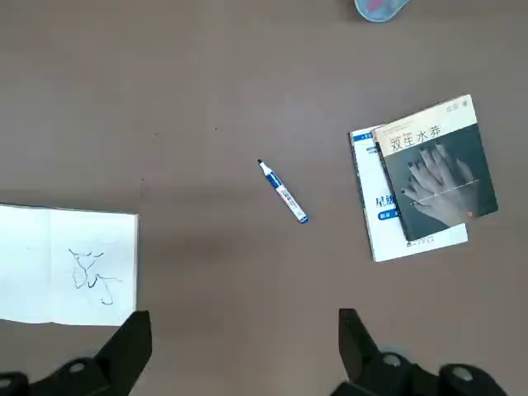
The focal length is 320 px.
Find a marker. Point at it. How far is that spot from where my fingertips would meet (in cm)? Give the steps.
Where the fingertips would meet: pixel (247, 311), depth ≈ 15.6 cm
Marker: pixel (282, 192), depth ≈ 55.5 cm
Ahead = object depth - fingertip depth = 55.5 - 15.6 = 39.9 cm
Right of the fingertips ≈ 3.9 cm
Down from the fingertips ≈ -6.6 cm
Total distance = √(ahead² + right² + down²) = √(39.9² + 3.9² + (-6.6)²) = 40.6 cm
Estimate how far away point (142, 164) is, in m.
0.552
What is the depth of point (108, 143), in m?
0.545
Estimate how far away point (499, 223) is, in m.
0.581
